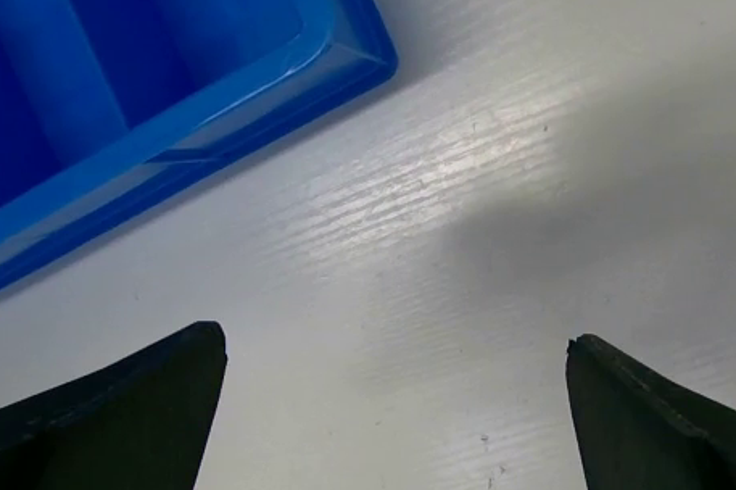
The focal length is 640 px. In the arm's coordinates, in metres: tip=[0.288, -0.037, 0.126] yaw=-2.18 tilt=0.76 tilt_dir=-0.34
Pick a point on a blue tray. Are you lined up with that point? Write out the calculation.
Blue tray: pixel (115, 36)
Going straight down, the gripper lands at: (472, 269)
Gap right in the picture: about -0.132 m
Gap up in the picture: about 0.090 m
Picture right, in the arm's axes = (cos(yaw), sin(yaw)) = (cos(-2.18), sin(-2.18)) = (-0.572, -0.820)
Picture up, in the arm's axes = (-sin(yaw), cos(yaw)) = (0.820, -0.572)
Move = gap right * picture right + gap up * picture up = -0.132 * (-0.572, -0.820) + 0.090 * (0.820, -0.572) = (0.149, 0.057) m
Goal = tip + move = (0.288, -0.037) + (0.149, 0.057) = (0.437, 0.020) m
Distance to move = sqrt(0.149^2 + 0.057^2) = 0.160 m
Lined up (within 0.02 m)? 0.160 >= 0.02, so no
